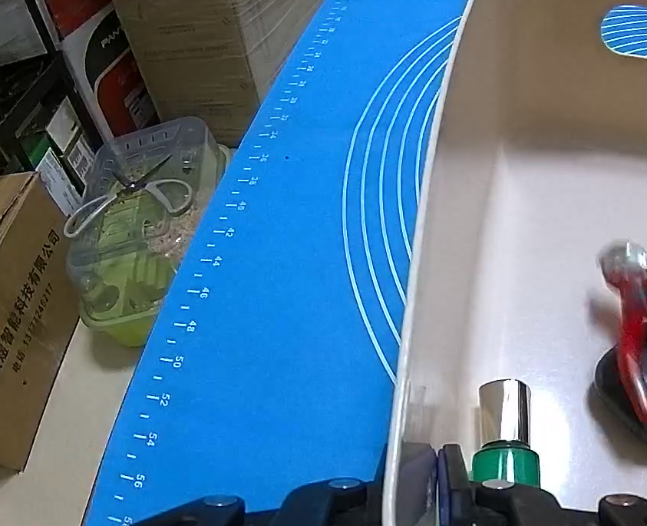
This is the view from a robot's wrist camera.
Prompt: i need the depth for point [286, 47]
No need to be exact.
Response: 102 cm

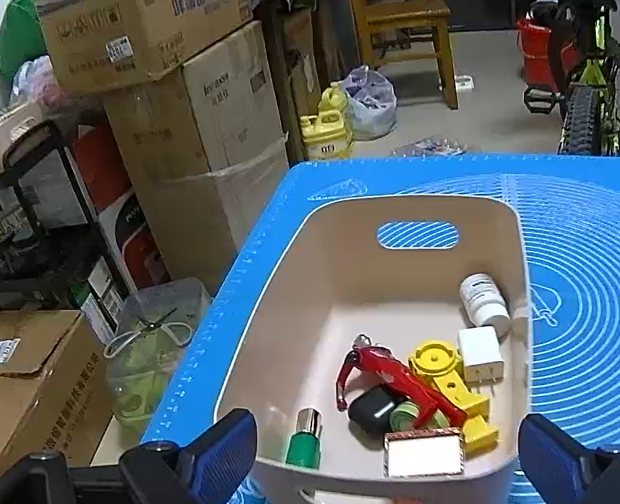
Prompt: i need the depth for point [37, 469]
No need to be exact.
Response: 8 cm

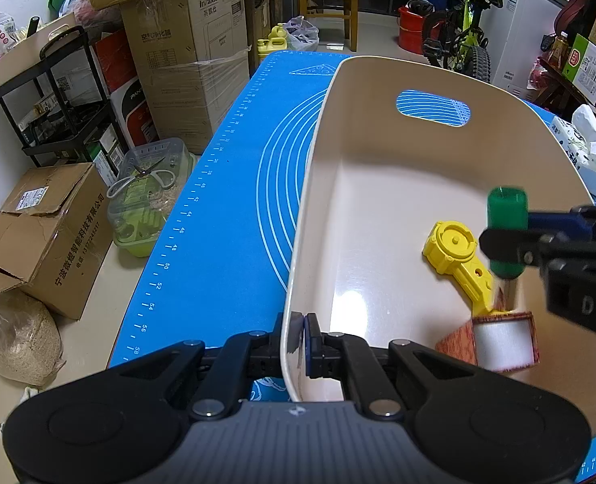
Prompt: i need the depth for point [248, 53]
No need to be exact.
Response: 108 cm

